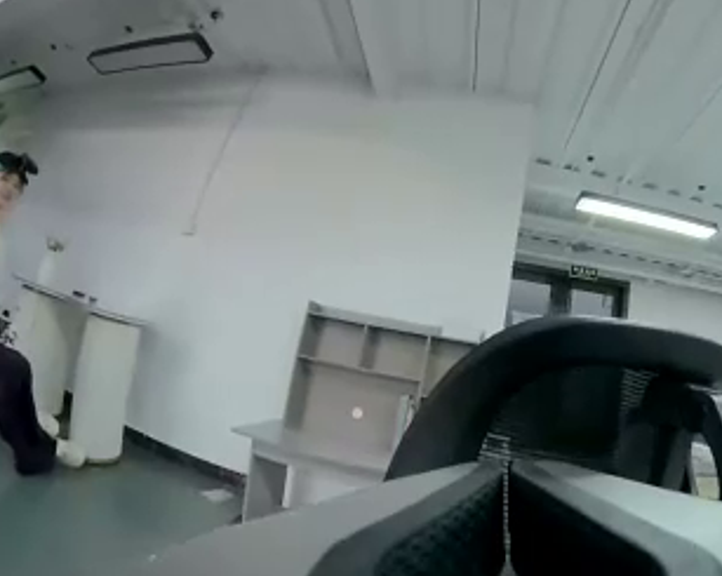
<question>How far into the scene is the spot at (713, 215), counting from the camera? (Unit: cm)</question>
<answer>About 200.2 cm.</answer>
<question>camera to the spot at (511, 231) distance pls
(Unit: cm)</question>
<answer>About 176.2 cm.</answer>
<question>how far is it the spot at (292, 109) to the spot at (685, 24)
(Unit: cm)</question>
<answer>About 234.6 cm.</answer>
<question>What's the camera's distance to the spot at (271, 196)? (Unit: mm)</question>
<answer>About 2197 mm.</answer>
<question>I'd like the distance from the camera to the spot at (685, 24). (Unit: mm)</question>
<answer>About 976 mm.</answer>
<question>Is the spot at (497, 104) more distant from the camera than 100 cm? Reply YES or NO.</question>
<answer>YES.</answer>
